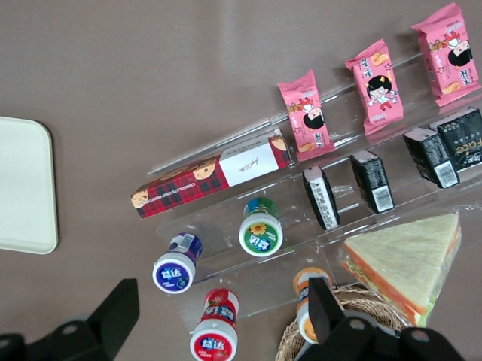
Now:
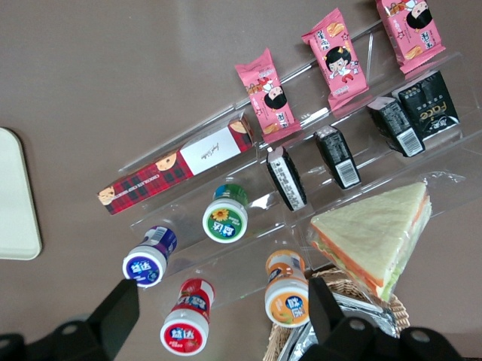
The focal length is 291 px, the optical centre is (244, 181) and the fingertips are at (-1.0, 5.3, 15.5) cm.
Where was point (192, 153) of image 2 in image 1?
[231, 165]
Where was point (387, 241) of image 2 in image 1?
[425, 269]
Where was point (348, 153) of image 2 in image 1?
[385, 180]
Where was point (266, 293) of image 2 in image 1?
[300, 310]
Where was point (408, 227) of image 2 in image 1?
[444, 257]
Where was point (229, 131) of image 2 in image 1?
[270, 147]
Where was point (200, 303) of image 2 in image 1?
[229, 314]
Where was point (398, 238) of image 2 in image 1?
[436, 267]
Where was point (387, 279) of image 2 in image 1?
[425, 307]
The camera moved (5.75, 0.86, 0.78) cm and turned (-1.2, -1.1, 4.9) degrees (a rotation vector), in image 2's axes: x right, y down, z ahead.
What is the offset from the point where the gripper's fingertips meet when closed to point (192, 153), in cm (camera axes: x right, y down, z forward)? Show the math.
In image 1: (231, 165)
Lens distortion: small
With the camera's turn undone = (231, 165) rotated by (1.2, 1.1, -4.9) degrees = (235, 160)
Parallax in x = 235 - 192 = 43 px
Pixels from centre = 235 - 244 = -9 px
Depth = (focal length · move right - pixels from centre · move ahead) / parallax = (291 · 5.75 - (-9) · 0.78) / 43 = (1673.25 - (-7.02)) / 43 = 1680.27 / 43 = 39.1 cm
Right of the camera = (x - centre x) · depth / focal length = (192 - 244) · 39.1 / 291 = -7.0 cm
Down from the camera = (y - centre y) · depth / focal length = (153 - 181) · 39.1 / 291 = -3.8 cm
Offset = (right, down, depth) - fingertips = (-7.0, -3.8, 39.1) - (-1.0, 5.3, 15.5) = (-6.0, -9.1, 23.6) cm
Would closing now pinch that exact spot? no
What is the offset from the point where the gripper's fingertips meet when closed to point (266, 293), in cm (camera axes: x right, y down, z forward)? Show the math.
In image 1: (300, 310)
Lens distortion: small
With the camera's turn undone = (300, 310) rotated by (1.2, 1.1, -4.9) degrees = (316, 298)
Parallax in x = 316 - 266 = 50 px
Pixels from centre = 316 - 244 = 72 px
Depth = (focal length · move right - pixels from centre · move ahead) / parallax = (291 · 5.75 - 72 · 0.78) / 50 = (1673.25 - 56.16) / 50 = 1617.09 / 50 = 32.3 cm
Right of the camera ≈ 2.5 cm
Down from the camera ≈ 12.6 cm
Offset = (right, down, depth) - fingertips = (2.5, 12.6, 32.3) - (-1.0, 5.3, 15.5) = (3.5, 7.3, 16.8) cm
Would closing now pinch that exact spot? no
